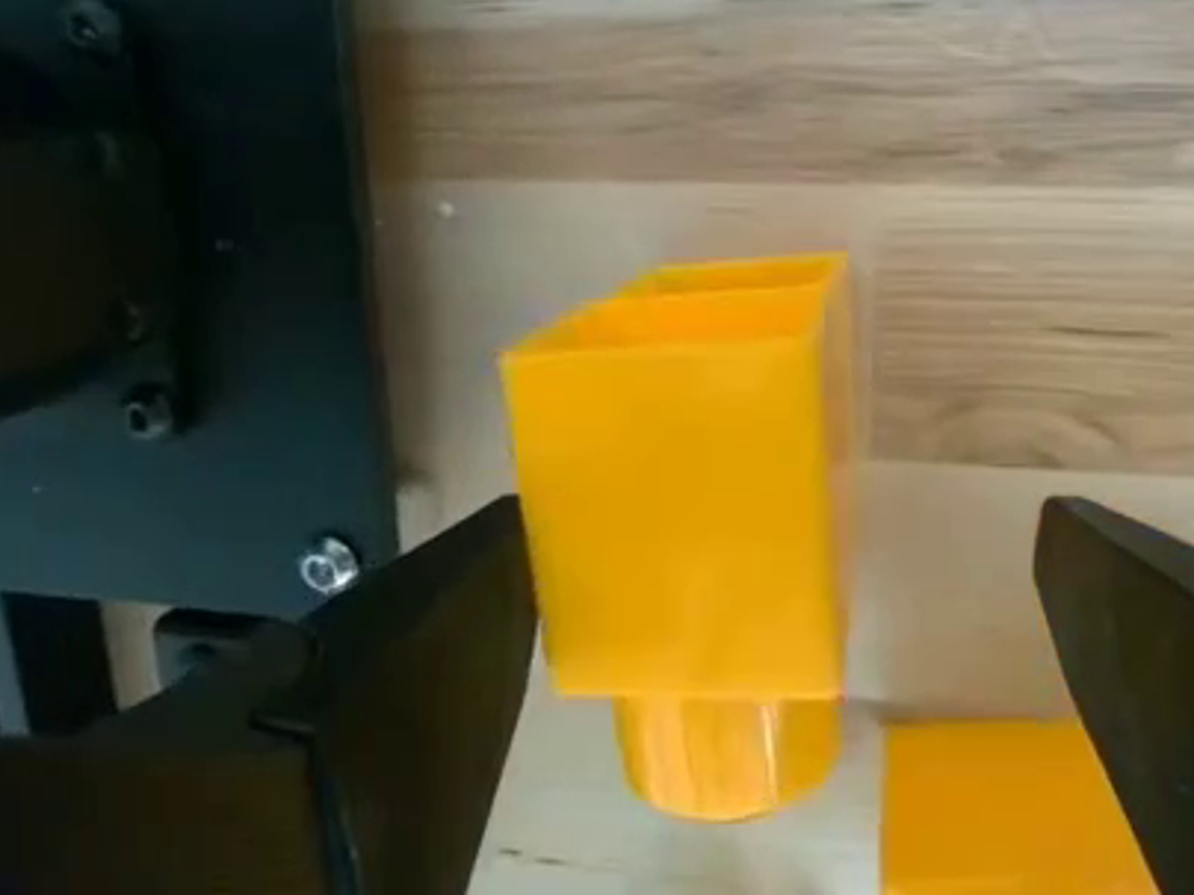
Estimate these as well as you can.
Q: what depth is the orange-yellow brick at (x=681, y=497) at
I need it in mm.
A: 92mm.
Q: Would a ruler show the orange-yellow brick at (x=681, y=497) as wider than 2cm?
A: Yes.
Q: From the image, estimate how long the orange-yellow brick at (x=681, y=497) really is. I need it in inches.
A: 2.9in.
